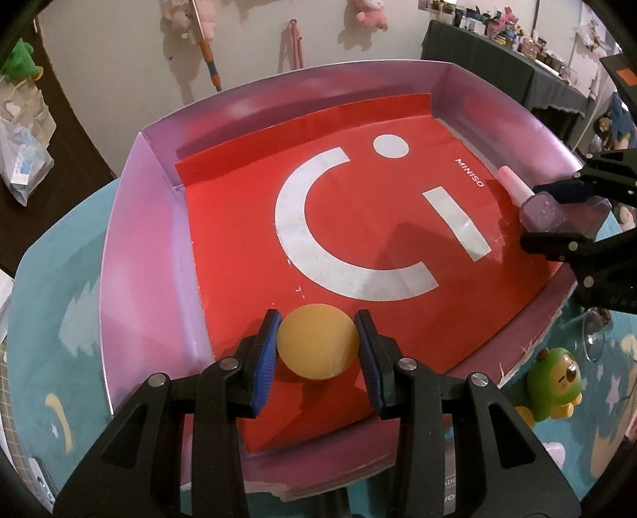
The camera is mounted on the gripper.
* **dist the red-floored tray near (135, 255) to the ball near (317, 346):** 10.1 cm
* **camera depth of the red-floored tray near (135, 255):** 10.1 cm
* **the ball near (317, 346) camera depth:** 10.4 cm
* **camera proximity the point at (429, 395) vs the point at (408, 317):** The point at (429, 395)
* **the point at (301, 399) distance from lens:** 10.7 cm
